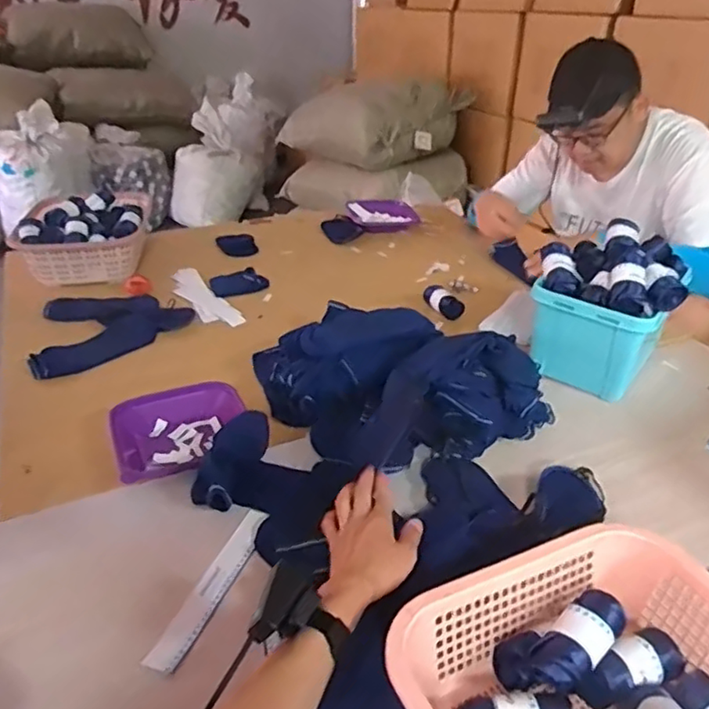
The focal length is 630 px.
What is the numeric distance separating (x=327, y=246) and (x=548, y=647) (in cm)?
120.6

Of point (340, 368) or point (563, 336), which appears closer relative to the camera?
point (340, 368)

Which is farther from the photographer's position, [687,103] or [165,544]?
[687,103]

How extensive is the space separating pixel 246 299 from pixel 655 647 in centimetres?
98.5

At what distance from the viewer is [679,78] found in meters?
2.194

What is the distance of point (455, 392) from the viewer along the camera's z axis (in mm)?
833

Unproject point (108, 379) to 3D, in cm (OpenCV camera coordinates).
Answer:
(-41.8, 4.3, 106.6)

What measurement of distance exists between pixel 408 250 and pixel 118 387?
0.810 m

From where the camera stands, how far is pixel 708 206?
55.31 inches

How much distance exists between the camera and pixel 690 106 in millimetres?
2177

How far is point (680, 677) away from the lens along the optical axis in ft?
1.819

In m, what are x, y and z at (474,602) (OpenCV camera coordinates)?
(0.107, 0.220, 0.557)

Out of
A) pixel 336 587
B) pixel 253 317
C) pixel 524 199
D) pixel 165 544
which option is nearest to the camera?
pixel 336 587

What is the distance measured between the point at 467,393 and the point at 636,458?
10.81 inches

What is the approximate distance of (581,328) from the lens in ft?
3.195

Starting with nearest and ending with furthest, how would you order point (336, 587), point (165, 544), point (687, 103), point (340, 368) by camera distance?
point (336, 587), point (165, 544), point (340, 368), point (687, 103)

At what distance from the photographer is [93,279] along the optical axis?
135.1 centimetres

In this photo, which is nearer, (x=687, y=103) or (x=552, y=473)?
(x=552, y=473)

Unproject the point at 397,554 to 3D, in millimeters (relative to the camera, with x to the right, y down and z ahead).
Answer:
(43, 200, 628)

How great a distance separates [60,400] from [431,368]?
622mm

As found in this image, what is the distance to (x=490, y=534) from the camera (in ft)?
2.280

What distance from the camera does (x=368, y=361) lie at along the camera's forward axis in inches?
36.37

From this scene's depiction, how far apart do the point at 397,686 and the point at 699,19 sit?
2404 millimetres
